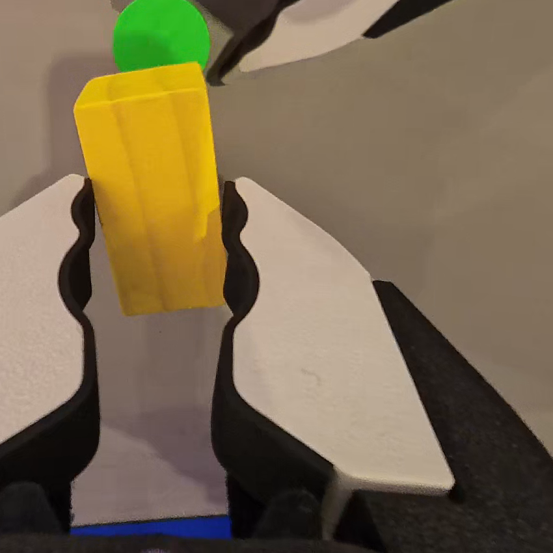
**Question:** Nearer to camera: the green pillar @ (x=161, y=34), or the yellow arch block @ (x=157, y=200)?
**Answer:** The closer one is the yellow arch block.

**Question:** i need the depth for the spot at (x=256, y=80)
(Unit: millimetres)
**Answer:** Maybe 221 mm.

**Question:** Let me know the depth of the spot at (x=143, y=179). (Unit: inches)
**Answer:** About 4.7 in.

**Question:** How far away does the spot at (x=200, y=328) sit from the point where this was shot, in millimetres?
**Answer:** That's 277 mm.

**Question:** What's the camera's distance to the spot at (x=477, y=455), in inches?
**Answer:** It's about 3.0 in away.

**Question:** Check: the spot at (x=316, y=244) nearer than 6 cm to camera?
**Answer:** no

